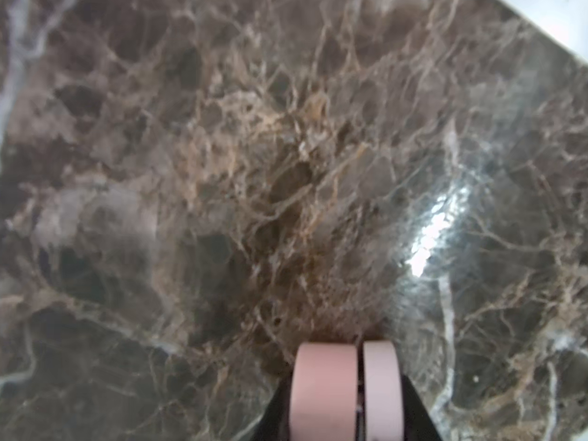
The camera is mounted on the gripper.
Prompt: I need the depth offset of the surface at column 3, row 433 relative to the surface at column 353, row 304, please.
a) 3.9 cm
b) 2.1 cm
Response: b

Prompt: i need the depth for the surface at column 186, row 157
a) 4.7 cm
b) 8.1 cm
c) 14.1 cm
d) 24.5 cm
Response: b

Prompt: From where this photo was taken, how far away is the surface at column 435, row 120?
a) 3.9 cm
b) 7.3 cm
Response: b

Prompt: Please tell me the depth of the surface at column 490, row 164 as seen from the camera.
a) 4.6 cm
b) 7.5 cm
Response: b

